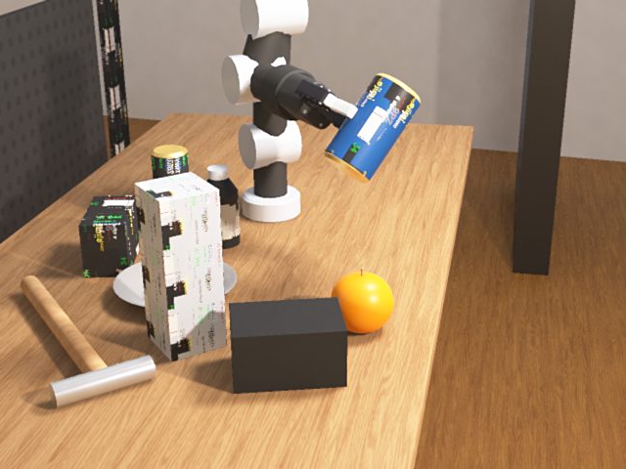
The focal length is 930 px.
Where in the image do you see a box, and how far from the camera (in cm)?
[182, 264], 101.0 cm

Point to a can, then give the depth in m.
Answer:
(373,128), 1.105 m

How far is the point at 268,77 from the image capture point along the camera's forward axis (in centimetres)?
126.1

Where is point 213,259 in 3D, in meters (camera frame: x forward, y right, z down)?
(1.030, -0.110, 0.028)

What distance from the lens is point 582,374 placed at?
252.8cm

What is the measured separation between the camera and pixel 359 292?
3.512 ft

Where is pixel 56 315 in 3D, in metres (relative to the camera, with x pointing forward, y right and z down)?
(1.099, -0.306, 0.096)

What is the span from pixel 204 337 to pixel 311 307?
134 mm

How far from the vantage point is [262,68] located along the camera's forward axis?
1300mm

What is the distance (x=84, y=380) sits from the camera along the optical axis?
3.166ft

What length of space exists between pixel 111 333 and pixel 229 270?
18.9cm

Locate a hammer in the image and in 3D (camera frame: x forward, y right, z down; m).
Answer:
(82, 355), at (1.015, -0.253, 0.133)

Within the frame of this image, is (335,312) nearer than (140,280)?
Yes

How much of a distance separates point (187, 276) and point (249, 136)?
42.1cm

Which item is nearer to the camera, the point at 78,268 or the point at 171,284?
the point at 171,284

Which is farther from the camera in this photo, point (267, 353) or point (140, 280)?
point (140, 280)

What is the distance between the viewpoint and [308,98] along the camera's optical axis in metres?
1.18

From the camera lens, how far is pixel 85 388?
962mm

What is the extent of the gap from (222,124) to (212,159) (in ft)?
0.78

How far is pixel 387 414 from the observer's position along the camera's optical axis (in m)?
0.95
